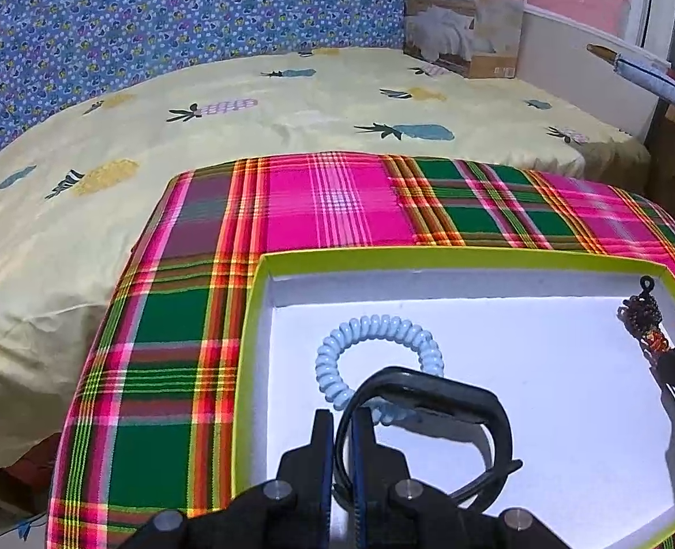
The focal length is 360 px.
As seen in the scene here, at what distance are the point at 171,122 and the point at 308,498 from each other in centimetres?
75.5

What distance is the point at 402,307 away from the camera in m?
0.18

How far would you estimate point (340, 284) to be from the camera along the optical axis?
171 mm

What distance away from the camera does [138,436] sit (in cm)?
12.1

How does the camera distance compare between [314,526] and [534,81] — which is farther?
[534,81]

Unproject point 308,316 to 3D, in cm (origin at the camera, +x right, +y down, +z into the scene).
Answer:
(-1.4, 2.0, 17.1)

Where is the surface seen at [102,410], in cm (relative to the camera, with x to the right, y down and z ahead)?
(-10.8, 5.8, 12.7)

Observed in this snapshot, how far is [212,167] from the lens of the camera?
292 mm

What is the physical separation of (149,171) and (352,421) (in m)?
0.49

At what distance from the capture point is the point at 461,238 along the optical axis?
0.739ft

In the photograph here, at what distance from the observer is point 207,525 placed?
0.06 meters

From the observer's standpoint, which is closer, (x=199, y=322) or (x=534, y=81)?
(x=199, y=322)

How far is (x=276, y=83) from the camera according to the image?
2.765ft

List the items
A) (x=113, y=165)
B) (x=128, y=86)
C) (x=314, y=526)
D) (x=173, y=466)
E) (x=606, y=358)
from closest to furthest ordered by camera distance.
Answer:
(x=314, y=526) < (x=173, y=466) < (x=606, y=358) < (x=113, y=165) < (x=128, y=86)

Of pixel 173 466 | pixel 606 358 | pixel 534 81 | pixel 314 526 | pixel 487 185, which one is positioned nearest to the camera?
pixel 314 526

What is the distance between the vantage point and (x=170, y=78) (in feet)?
3.00

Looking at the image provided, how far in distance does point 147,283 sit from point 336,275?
4.36 inches

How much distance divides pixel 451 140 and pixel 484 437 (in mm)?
539

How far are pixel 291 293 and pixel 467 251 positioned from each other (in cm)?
8.8

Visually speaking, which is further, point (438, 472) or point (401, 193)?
point (401, 193)

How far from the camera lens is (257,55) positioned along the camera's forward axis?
3.551 feet

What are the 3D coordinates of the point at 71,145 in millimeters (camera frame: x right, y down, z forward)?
(-601, -324, 606)

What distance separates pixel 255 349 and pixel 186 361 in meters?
0.04
